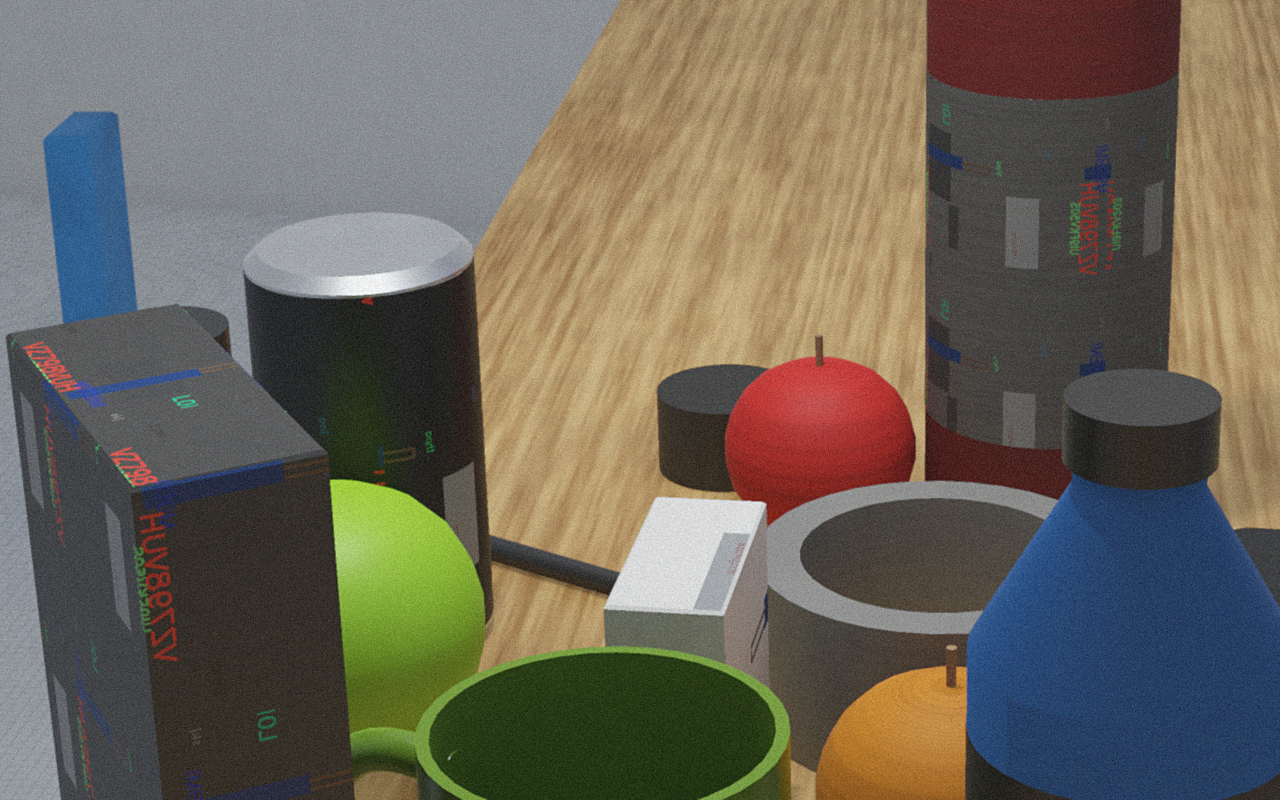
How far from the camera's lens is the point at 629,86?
56.72 inches

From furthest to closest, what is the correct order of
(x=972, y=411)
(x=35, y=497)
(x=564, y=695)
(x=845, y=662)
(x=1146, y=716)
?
(x=972, y=411)
(x=845, y=662)
(x=564, y=695)
(x=35, y=497)
(x=1146, y=716)

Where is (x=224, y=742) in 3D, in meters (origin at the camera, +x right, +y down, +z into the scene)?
(-0.075, 0.062, 0.528)

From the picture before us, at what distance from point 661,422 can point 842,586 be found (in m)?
0.153

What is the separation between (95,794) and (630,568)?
173 mm

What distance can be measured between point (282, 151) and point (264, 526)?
120.49 inches

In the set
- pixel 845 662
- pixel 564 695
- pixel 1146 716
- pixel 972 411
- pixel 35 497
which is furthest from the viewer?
pixel 972 411

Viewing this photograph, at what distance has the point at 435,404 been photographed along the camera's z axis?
824 millimetres

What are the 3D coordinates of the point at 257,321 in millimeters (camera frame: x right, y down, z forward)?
(-108, -22, 822)

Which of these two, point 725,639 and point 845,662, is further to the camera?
point 845,662

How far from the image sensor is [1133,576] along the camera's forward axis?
1.807 ft

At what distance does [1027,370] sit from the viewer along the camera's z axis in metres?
0.879

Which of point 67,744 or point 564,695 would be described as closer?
point 67,744

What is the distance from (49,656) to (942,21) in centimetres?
37.4

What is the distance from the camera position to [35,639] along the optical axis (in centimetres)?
248.0

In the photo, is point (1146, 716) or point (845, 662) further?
point (845, 662)

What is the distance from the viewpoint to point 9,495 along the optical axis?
2.775 meters

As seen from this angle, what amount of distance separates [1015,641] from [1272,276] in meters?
0.619

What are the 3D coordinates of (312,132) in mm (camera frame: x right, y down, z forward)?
(-396, -323, 3516)

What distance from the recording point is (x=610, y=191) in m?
1.280

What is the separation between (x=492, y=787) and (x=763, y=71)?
0.843 m

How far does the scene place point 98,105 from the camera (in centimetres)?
359.7

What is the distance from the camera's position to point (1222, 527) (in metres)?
0.560
